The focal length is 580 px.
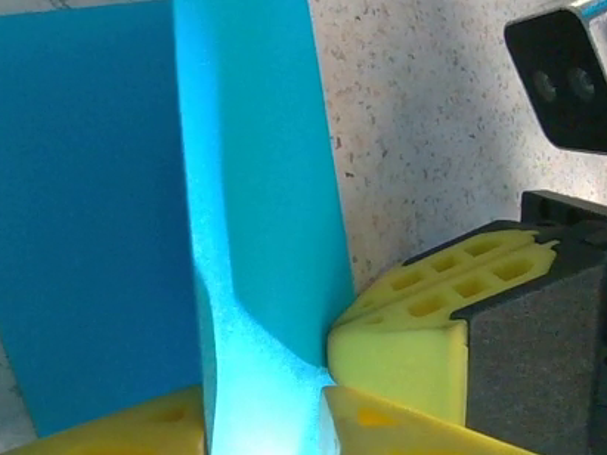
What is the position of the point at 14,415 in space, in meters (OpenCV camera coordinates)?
(-0.050, 0.033, 0.097)

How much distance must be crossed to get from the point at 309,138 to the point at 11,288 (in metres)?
0.084

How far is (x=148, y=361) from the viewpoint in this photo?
0.384 ft

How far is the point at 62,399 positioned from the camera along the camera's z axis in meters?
0.103

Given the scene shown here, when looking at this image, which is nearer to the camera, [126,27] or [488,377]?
[126,27]

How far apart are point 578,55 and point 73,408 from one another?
0.141 metres

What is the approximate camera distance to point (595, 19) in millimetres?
136

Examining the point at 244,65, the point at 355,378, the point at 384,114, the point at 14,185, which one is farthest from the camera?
the point at 384,114

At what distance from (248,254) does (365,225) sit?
5.3 centimetres

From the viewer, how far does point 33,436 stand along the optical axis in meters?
0.099

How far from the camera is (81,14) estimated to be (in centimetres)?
10.5

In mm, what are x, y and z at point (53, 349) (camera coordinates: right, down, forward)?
(-45, 22, 102)

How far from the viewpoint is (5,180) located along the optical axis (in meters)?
0.094

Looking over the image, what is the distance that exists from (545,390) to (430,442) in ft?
0.262

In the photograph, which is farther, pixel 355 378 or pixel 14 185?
pixel 355 378

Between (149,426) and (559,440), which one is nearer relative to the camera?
(149,426)

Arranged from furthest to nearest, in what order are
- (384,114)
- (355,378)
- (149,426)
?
(384,114) > (355,378) > (149,426)

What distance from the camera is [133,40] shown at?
0.114 m

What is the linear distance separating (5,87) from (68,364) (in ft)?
0.166

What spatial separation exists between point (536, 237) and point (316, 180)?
63mm

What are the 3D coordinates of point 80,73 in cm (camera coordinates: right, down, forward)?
(-4.2, -2.9, 10.5)

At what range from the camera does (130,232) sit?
4.47 inches

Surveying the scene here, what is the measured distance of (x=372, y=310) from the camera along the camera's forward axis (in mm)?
159
